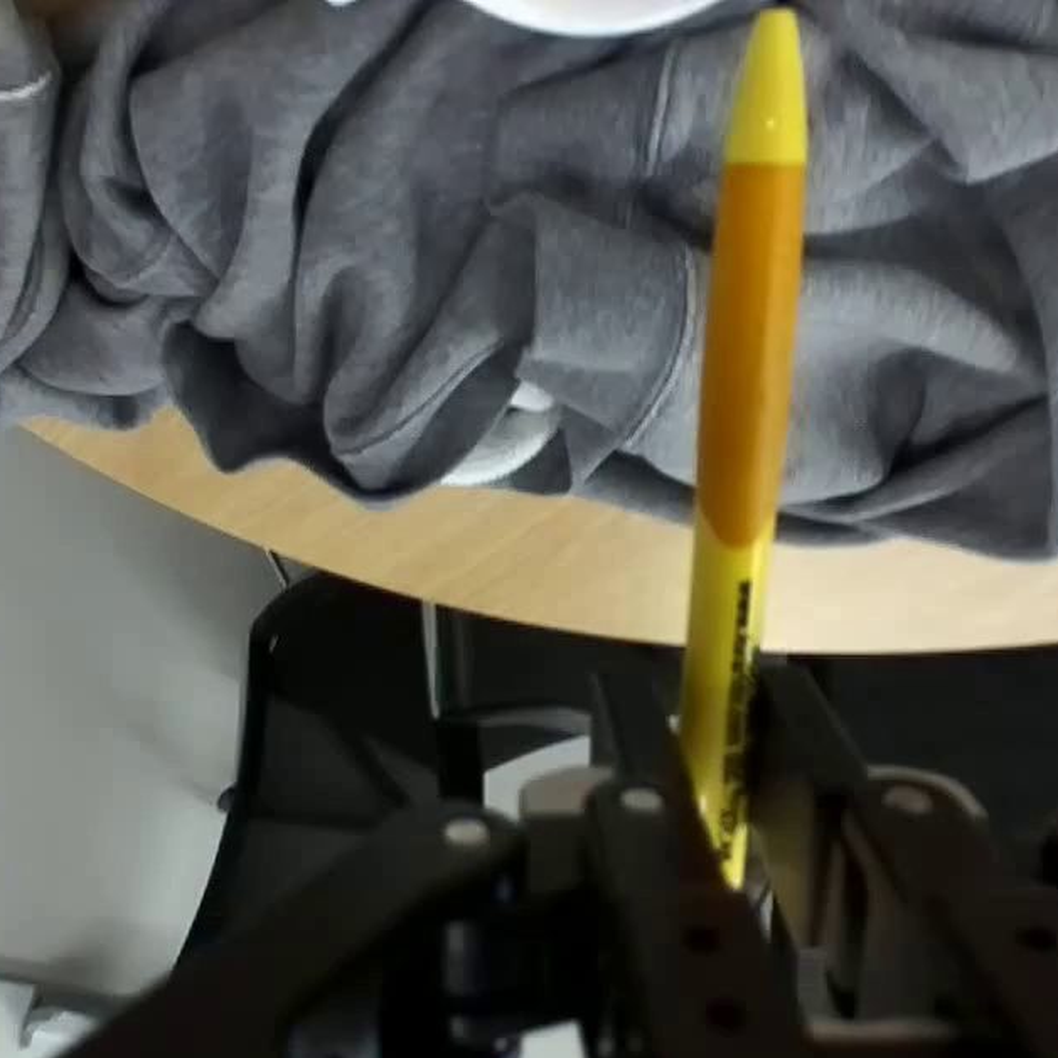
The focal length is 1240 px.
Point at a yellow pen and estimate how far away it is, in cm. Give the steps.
Pixel: (753, 320)
Edges: (696, 446), (783, 454)
Span in pixels = sqrt((783 - 696)^2 + (454 - 446)^2) = 87 px
Actual span: about 1.0 cm
Distance = focal length * actual span / span in pixels = 1240 * 1.0 / 87 = 14.3 cm
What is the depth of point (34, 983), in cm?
139.8
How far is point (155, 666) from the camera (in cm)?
163.4
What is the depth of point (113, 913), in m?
1.481
